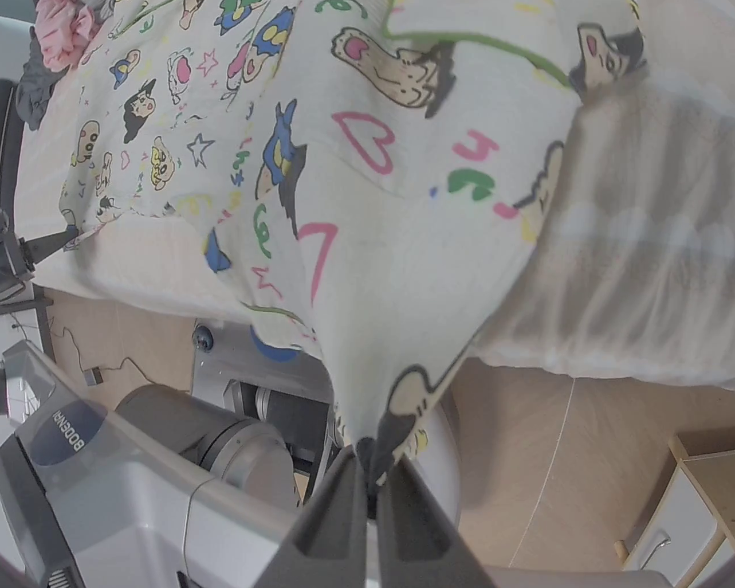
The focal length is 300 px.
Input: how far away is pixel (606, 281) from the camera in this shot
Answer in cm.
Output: ~11.4 cm
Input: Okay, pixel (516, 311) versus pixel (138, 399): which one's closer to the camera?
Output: Pixel (516, 311)
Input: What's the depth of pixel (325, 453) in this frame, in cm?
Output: ~42.0 cm
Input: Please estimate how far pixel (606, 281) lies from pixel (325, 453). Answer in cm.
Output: ~43.2 cm
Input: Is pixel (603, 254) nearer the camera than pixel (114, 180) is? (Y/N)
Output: Y
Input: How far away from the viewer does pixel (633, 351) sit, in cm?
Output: ~11.4 cm
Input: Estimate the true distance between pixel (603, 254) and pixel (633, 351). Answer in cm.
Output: ~5.1 cm
